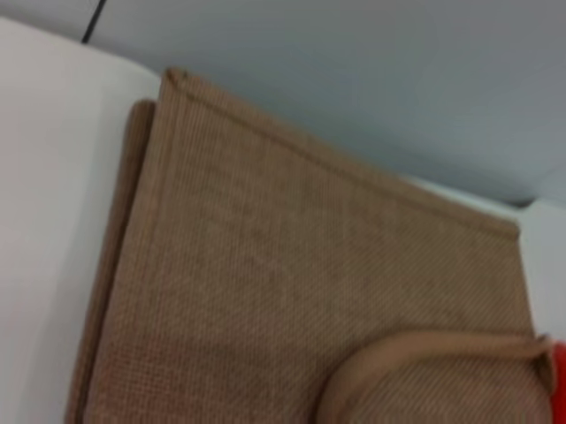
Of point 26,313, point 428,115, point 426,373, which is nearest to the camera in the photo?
point 26,313

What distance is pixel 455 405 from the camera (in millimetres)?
287

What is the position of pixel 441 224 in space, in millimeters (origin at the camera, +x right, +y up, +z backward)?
(106, -7, -348)

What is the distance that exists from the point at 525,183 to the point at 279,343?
320mm

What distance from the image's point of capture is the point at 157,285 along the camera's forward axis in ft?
0.716

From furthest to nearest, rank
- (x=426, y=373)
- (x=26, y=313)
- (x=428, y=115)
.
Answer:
1. (x=428, y=115)
2. (x=426, y=373)
3. (x=26, y=313)

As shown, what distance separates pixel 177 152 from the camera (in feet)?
0.825

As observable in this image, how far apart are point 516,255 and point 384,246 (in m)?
0.140

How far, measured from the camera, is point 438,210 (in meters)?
0.350

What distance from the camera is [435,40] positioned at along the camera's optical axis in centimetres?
31.6

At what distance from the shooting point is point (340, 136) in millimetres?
382

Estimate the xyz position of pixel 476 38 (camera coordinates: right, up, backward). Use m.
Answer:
(0.117, 0.104, -0.319)

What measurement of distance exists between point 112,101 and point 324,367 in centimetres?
16.4

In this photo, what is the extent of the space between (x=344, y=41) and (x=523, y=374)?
0.749 feet

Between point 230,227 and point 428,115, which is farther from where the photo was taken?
point 428,115

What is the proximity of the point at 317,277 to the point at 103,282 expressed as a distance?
10.4 centimetres

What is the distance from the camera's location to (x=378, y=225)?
31.1 cm

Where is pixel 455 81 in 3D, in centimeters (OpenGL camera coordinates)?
(11.5, 8.6, -35.0)

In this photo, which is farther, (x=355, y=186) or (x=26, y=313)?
(x=355, y=186)

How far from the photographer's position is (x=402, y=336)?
282 millimetres

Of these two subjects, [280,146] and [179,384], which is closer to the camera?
[179,384]

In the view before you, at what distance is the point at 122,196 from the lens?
23.9cm

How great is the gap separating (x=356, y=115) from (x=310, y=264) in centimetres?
13.8
